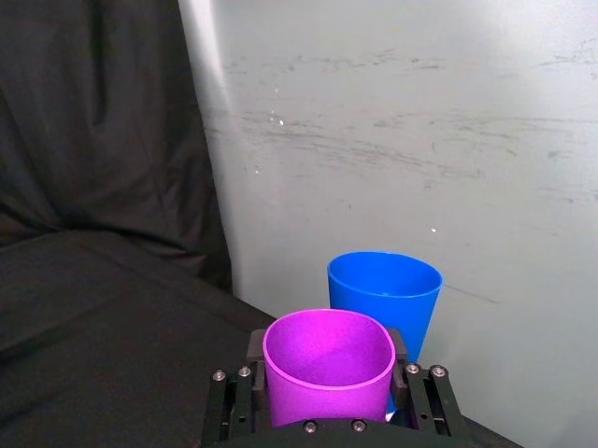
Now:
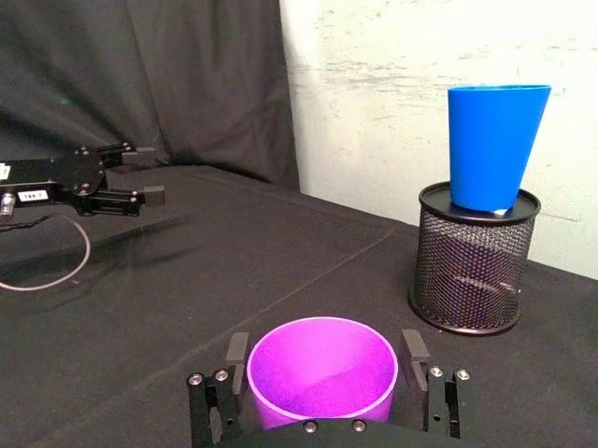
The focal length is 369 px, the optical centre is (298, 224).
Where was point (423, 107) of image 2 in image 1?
[342, 170]
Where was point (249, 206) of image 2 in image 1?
[139, 308]
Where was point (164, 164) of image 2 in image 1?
[54, 230]
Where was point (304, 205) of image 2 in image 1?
[202, 305]
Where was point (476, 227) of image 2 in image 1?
out of view
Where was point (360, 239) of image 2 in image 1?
hidden
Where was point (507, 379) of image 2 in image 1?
out of view
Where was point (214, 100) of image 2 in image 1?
[111, 159]
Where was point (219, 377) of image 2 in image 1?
on the gripper
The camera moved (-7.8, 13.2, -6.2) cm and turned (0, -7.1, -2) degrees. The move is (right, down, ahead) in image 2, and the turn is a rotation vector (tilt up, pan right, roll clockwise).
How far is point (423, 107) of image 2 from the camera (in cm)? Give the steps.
Match in image 1: (342, 170)
Lens distortion: small
Without the rotation = (342, 170) rotated by (0, 7.1, 2) degrees = (391, 171)
Disparity in y = 171 − 107 = 64 px
Pixels from centre = 171 − 224 = -53 px
Depth = (focal length × move down − pixels from centre × move ahead) ÷ disparity = (369 × 13.2 − (-53) × (-6.2)) ÷ 64 = (4870.8 − 328.6) ÷ 64 = 4542.2 ÷ 64 = 71.0 cm
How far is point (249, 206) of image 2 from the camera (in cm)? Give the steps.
Match in image 1: (139, 308)
Lens distortion: small
Without the rotation = (139, 308) rotated by (0, 7.1, 2) degrees = (188, 300)
Disparity in y = 300 − 206 = 94 px
Pixels from centre = 300 − 224 = 76 px
Depth = (focal length × move down − pixels from centre × move ahead) ÷ disparity = (369 × 13.2 − 76 × (-6.2)) ÷ 94 = (4870.8 − (-471.2)) ÷ 94 = 5342 ÷ 94 = 56.8 cm
